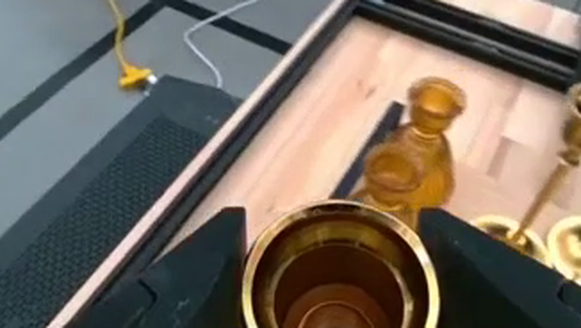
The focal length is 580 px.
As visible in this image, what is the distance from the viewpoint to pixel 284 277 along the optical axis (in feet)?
0.337

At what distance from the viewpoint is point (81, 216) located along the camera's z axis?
2.581ft

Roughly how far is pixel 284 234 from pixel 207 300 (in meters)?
0.029

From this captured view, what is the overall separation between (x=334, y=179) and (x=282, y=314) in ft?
1.768

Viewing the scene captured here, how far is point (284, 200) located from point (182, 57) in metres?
1.523

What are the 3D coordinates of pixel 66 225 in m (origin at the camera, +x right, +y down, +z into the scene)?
(-0.302, 0.083, 0.777)

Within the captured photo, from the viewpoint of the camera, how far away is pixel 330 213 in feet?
0.330

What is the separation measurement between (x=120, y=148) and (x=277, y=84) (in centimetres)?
29.4

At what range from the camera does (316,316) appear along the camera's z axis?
10.5 cm

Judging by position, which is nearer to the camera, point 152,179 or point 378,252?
point 378,252

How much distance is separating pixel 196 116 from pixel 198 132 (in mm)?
33

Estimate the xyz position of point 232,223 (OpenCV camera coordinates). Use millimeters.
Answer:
(-10, 10, 98)

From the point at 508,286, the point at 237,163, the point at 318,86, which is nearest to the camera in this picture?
the point at 508,286

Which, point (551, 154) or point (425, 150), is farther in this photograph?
point (551, 154)

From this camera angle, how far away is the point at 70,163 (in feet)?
5.532

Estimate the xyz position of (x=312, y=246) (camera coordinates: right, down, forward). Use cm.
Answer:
(0.4, 1.5, 10.3)

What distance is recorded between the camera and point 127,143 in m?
0.870

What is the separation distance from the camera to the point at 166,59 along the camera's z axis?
202.3 centimetres

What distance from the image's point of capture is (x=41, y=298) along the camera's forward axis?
2.328ft

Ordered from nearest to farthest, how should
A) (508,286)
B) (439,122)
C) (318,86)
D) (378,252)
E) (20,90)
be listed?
(508,286)
(378,252)
(439,122)
(318,86)
(20,90)

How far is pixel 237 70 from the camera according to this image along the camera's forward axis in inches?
79.11

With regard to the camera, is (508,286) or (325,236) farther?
(325,236)

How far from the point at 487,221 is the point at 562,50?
1.448 ft
